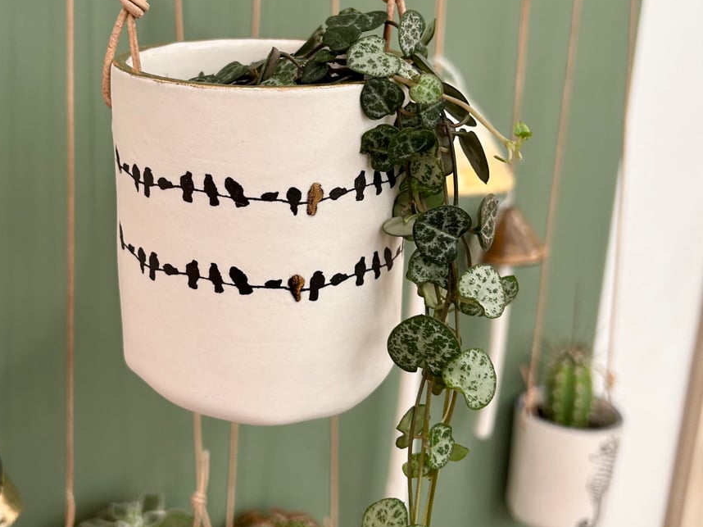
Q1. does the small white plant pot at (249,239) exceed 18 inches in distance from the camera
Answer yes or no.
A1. no

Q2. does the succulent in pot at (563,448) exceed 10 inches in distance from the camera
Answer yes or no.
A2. yes

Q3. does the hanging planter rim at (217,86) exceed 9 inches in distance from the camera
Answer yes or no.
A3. yes

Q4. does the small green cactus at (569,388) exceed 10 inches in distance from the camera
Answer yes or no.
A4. yes

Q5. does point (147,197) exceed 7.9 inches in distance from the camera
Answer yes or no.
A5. yes

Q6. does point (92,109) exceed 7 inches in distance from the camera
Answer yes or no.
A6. yes

